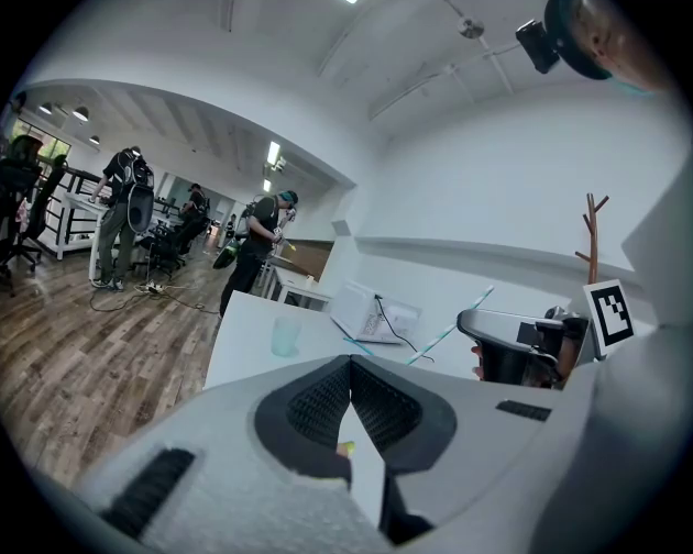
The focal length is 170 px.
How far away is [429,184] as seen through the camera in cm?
125.8

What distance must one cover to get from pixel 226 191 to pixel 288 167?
306.8 cm

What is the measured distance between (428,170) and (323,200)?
9.294 feet

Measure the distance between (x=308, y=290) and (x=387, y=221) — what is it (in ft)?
3.38

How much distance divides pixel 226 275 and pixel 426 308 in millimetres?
3942

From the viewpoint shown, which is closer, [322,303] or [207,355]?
[207,355]

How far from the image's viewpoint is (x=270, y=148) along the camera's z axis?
276.5cm

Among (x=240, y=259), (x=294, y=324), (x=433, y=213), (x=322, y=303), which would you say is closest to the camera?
(x=294, y=324)

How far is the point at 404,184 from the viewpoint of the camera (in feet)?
4.99

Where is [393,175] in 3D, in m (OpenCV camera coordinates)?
(0.541, -1.185, 1.714)

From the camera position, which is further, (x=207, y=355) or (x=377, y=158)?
(x=377, y=158)

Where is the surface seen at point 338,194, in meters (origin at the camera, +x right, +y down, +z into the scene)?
(-0.167, -1.660, 3.105)

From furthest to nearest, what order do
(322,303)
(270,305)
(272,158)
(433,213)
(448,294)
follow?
(272,158), (322,303), (433,213), (448,294), (270,305)

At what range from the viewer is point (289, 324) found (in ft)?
1.47

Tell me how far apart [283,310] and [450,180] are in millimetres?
1514

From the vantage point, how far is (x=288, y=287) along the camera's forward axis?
4.788ft

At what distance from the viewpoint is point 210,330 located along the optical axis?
1389 millimetres

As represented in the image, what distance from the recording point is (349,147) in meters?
1.76

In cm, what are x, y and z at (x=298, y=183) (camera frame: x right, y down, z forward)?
(-135.8, -266.7, 424.4)

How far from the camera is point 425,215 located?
121.5 cm

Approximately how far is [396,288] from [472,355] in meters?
0.79

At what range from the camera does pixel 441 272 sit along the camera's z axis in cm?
112.0
